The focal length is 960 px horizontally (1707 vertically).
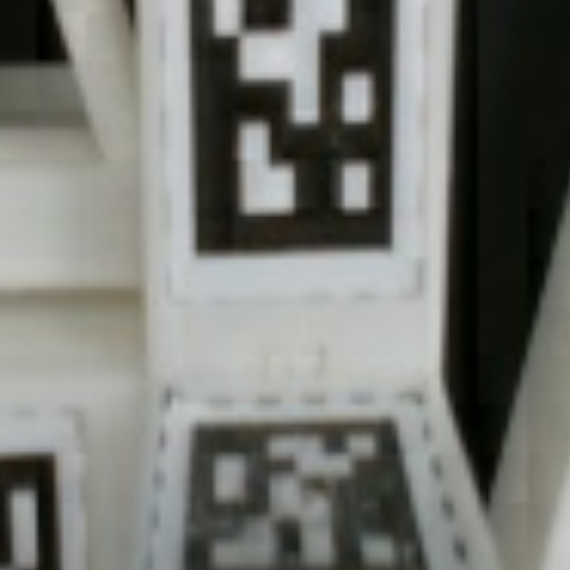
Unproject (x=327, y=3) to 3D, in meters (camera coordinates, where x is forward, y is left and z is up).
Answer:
(0.093, -0.004, 0.015)

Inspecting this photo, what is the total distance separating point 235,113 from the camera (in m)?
0.094

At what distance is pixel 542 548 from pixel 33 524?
113 mm

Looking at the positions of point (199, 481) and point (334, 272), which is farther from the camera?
point (334, 272)

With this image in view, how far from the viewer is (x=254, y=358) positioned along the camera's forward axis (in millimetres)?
98

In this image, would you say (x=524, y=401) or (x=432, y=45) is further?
(x=524, y=401)

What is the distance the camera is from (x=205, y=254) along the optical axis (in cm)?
9.6

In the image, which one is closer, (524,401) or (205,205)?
(205,205)

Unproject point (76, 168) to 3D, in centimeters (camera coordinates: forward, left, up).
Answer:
(10.3, 2.2, 0.7)

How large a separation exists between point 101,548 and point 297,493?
0.111 feet

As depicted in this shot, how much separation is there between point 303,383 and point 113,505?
0.071 feet

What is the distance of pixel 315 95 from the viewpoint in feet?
0.310

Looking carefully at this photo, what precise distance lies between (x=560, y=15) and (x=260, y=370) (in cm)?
11.8

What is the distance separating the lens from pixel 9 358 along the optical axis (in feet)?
0.330

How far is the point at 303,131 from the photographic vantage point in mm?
95

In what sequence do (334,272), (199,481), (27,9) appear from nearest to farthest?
1. (199,481)
2. (334,272)
3. (27,9)

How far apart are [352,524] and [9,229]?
1.90 inches

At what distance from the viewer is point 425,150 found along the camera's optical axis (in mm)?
96

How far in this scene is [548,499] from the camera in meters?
0.186

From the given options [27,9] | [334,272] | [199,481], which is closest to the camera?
[199,481]

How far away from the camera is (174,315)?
9.7cm

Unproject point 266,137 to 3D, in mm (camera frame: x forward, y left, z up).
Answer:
(95, 2, 8)

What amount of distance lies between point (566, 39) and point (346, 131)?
11.4 cm
